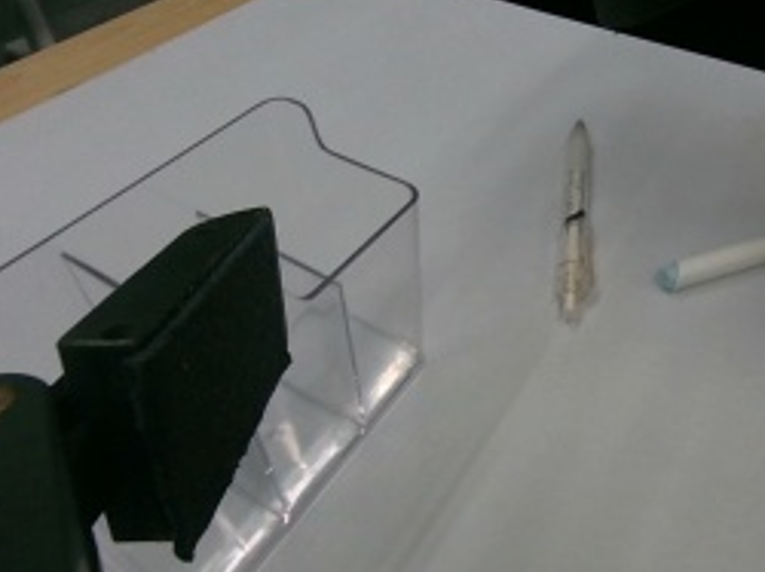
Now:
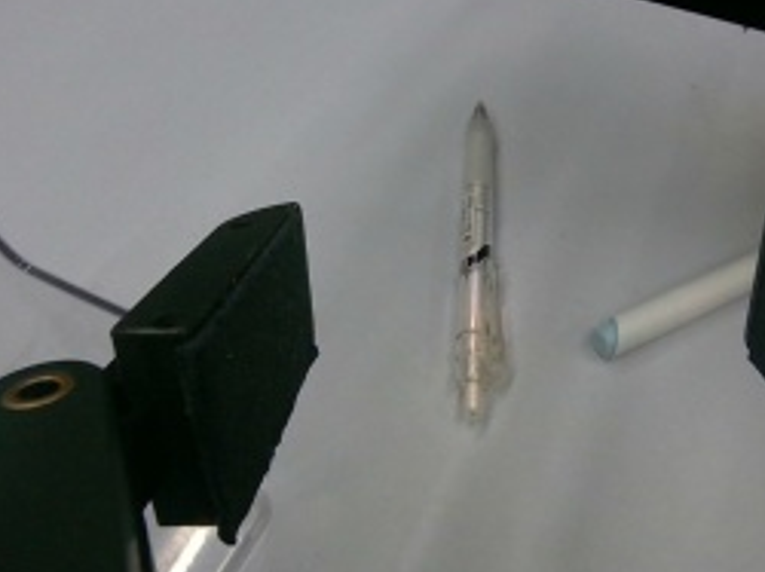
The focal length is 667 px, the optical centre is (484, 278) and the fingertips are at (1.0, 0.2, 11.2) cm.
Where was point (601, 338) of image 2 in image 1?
[666, 275]
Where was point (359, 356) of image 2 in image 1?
[487, 275]
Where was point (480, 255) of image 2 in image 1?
[578, 216]
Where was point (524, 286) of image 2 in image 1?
[609, 238]
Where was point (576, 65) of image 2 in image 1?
[656, 99]
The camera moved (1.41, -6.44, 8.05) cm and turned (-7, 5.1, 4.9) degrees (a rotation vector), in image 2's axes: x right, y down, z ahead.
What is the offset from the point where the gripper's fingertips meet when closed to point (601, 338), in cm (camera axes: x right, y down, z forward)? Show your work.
Match in image 1: (666, 275)
Lens distortion: small
With the camera's turn undone = (666, 275) rotated by (7, -5.1, -4.9) degrees = (601, 181)
Disparity in y = 181 - 338 = -157 px
Pixels from centre = 181 - 278 = -97 px
Depth = (focal length * move down - pixels from centre * move ahead) / disparity = (667 * (-6.44) - (-97) * 8.05) / (-157) = (-4295.48 - (-780.85)) / (-157) = -3514.63 / (-157) = 22.4 cm
Right of the camera = (x - centre x) * depth / focal length = (601 - 484) * 22.4 / 667 = 3.9 cm
Down from the camera = (y - centre y) * depth / focal length = (338 - 278) * 22.4 / 667 = 2.0 cm
From the fingertips = (right, down, depth) - fingertips = (3.9, 2.0, 22.4) - (1.0, 0.2, 11.2) = (2.9, 1.8, 11.2) cm
Between the fingers? no
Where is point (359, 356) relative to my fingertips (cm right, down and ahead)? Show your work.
Match in image 1: (487, 275)
Lens distortion: small
With the camera's turn undone = (487, 275) rotated by (7, -5.1, -4.9) degrees = (423, 195)
Disparity in y = 195 - 356 = -161 px
Pixels from centre = 195 - 278 = -83 px
Depth = (focal length * move down - pixels from centre * move ahead) / disparity = (667 * (-6.44) - (-83) * 8.05) / (-161) = (-4295.48 - (-668.15)) / (-161) = -3627.33 / (-161) = 22.5 cm
Right of the camera = (x - centre x) * depth / focal length = (359 - 484) * 22.5 / 667 = -4.2 cm
Down from the camera = (y - centre y) * depth / focal length = (356 - 278) * 22.5 / 667 = 2.6 cm
From the fingertips = (right, down, depth) - fingertips = (-4.2, 2.6, 22.5) - (1.0, 0.2, 11.2) = (-5.2, 2.4, 11.3) cm
Between the fingers? no
